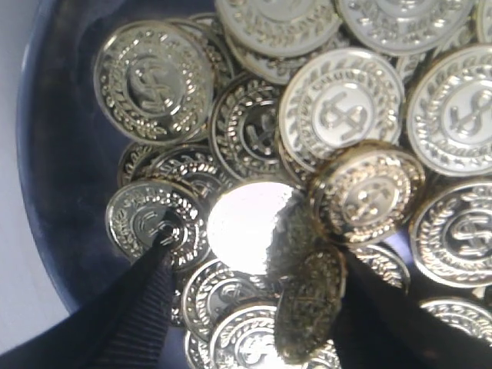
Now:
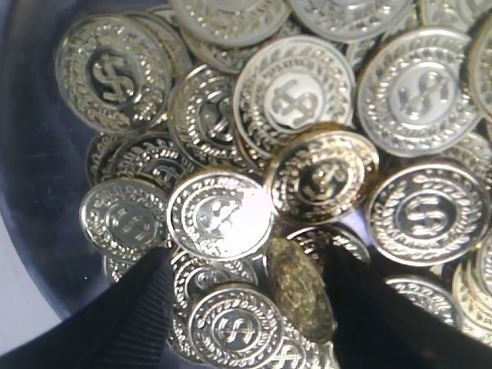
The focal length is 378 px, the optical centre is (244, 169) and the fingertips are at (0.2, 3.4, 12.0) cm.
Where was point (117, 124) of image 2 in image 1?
[154, 133]
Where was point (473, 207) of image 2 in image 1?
out of view
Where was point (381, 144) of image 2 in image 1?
[429, 163]
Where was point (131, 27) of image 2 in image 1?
[175, 34]
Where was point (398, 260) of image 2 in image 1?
[442, 281]
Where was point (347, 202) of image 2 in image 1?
[390, 223]
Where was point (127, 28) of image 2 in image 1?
[170, 35]
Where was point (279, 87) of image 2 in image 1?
[328, 99]
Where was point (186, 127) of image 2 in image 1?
[227, 140]
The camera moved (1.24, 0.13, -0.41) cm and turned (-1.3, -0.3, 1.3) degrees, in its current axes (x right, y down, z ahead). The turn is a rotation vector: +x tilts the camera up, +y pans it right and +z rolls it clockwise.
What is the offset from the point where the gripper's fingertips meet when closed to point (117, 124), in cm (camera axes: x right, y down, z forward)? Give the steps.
Same point in image 1: (154, 133)
Lens distortion: small
Corrected for the turn = (154, 133) rotated by (1.3, 0.3, -1.3) degrees = (155, 126)
Parallax in x = 155 − 117 = 38 px
Pixels from centre = 155 − 244 = -89 px
Depth = (focal length × move right − pixels from centre × move ahead) / parallax = (378 × 1.24 − (-89) × (-0.41)) / 38 = (468.72 − 36.49) / 38 = 432.23 / 38 = 11.4 cm
Right of the camera = (x − centre x) × depth / focal length = (117 − 244) × 11.4 / 378 = -3.8 cm
Down from the camera = (y − centre y) × depth / focal length = (124 − 169) × 11.4 / 378 = -1.4 cm
Offset = (right, down, depth) − fingertips = (-3.8, -1.4, 11.4) − (0.2, 3.4, 12.0) = (-4.0, -4.8, -0.6) cm
Between the fingers? no
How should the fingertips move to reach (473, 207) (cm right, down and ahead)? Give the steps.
Same point in image 1: out of view, so can't triangulate
Depth ≈ 10.9 cm
Right of the camera = (x − centre x) × depth / focal length = (473 − 244) × 10.9 / 378 = 6.6 cm
Down from the camera = (y − centre y) × depth / focal length = (207 − 169) × 10.9 / 378 = 1.1 cm
Offset = (right, down, depth) − fingertips = (6.6, 1.1, 10.9) − (0.2, 3.4, 12.0) = (6.4, -2.3, -1.1) cm
Between the fingers? no
